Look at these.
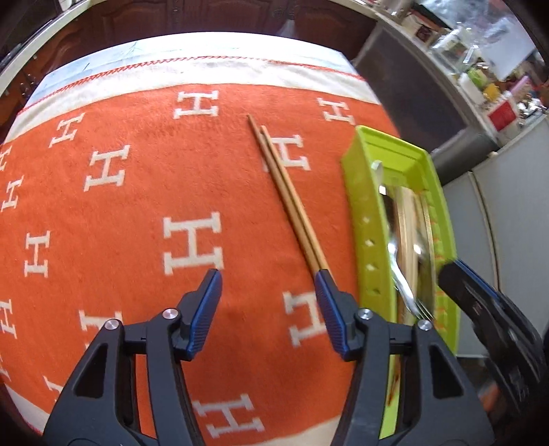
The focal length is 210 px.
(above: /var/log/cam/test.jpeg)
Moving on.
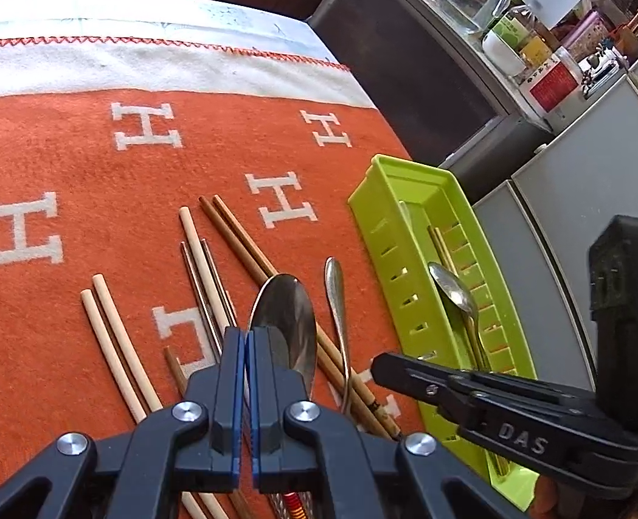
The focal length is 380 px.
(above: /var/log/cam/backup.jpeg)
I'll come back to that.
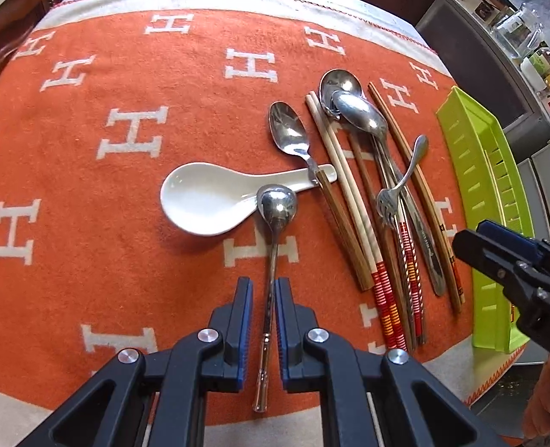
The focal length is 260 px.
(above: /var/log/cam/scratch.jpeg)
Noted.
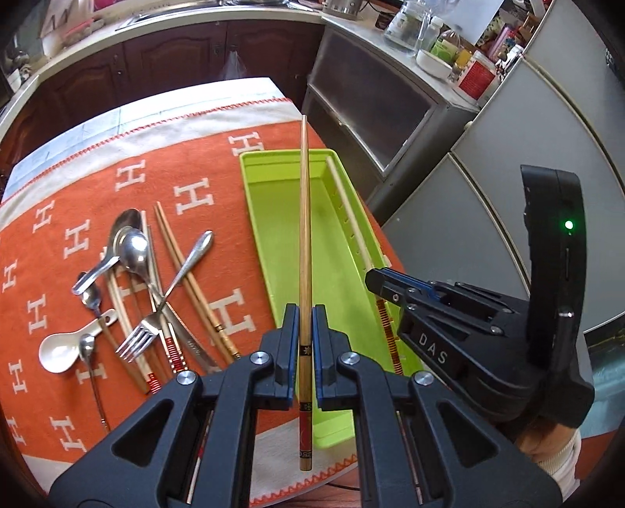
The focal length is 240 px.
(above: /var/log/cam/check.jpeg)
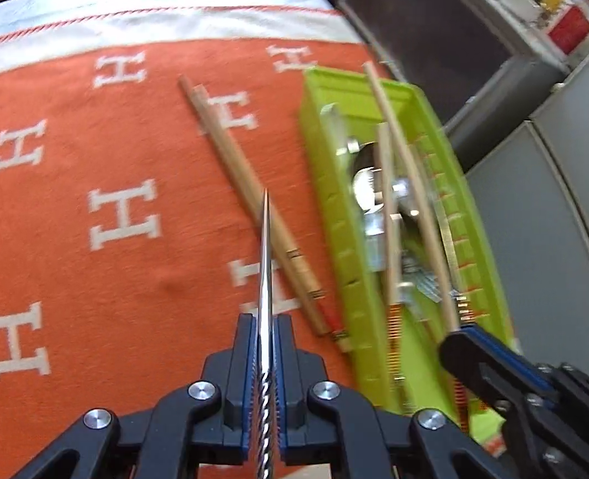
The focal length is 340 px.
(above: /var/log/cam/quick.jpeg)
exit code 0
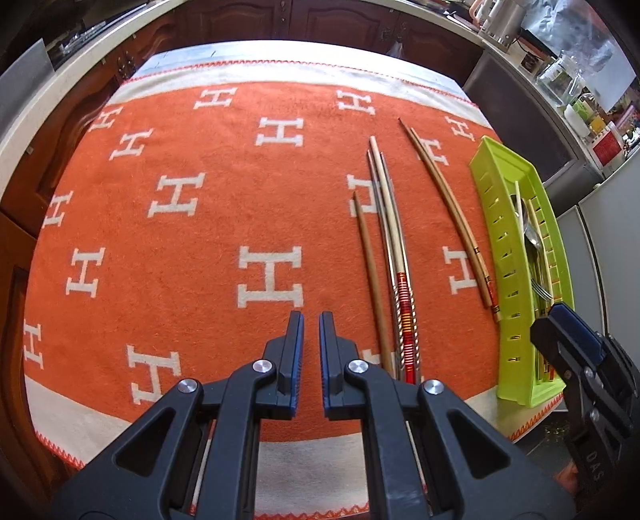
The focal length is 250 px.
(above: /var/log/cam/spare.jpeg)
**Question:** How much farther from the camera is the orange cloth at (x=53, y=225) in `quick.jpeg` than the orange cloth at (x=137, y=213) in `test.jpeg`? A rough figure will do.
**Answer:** 37 mm

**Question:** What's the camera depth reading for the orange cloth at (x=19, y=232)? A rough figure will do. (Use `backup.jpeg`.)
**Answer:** ~147 mm

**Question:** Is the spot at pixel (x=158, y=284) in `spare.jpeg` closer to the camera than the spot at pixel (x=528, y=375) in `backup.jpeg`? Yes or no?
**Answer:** Yes

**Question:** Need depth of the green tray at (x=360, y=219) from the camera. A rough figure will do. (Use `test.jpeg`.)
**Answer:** ~180 mm

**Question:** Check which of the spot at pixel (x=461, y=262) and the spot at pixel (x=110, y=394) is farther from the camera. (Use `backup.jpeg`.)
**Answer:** The spot at pixel (x=461, y=262)

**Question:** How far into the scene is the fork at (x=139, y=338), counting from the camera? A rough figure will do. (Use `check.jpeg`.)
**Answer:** ~172 mm

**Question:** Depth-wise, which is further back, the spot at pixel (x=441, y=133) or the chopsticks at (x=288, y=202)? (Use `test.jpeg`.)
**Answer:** The spot at pixel (x=441, y=133)

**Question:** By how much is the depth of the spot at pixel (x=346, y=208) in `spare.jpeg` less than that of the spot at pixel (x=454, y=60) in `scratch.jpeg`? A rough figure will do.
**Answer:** 400 mm

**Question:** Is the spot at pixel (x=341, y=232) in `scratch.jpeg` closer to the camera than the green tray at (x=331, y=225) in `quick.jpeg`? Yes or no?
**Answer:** Yes

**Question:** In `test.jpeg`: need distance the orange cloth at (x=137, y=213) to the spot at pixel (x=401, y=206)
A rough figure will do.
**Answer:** ~247 mm

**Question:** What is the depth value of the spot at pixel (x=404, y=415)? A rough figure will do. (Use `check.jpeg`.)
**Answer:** ~61 mm

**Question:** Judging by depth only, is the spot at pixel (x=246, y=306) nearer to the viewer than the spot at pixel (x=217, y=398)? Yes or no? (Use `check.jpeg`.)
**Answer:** No

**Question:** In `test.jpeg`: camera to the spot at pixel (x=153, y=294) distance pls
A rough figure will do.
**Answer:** ~133 mm

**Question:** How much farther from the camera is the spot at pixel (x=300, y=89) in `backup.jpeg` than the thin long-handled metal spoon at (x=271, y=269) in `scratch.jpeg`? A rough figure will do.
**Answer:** 197 mm

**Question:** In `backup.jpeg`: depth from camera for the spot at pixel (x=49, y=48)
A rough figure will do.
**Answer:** ~201 mm

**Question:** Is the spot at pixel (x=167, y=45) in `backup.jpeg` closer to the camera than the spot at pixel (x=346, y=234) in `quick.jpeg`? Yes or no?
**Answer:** No

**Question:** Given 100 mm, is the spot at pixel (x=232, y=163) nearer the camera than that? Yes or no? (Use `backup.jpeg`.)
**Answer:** No

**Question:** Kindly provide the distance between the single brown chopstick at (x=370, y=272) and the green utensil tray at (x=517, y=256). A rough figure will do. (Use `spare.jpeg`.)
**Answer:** ~148 mm

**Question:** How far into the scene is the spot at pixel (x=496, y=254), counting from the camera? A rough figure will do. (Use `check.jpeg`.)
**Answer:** ~444 mm

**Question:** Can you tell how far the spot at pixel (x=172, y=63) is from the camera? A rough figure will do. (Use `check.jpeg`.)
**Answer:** ~563 mm

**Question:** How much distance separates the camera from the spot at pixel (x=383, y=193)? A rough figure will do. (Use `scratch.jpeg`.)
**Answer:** ~186 mm

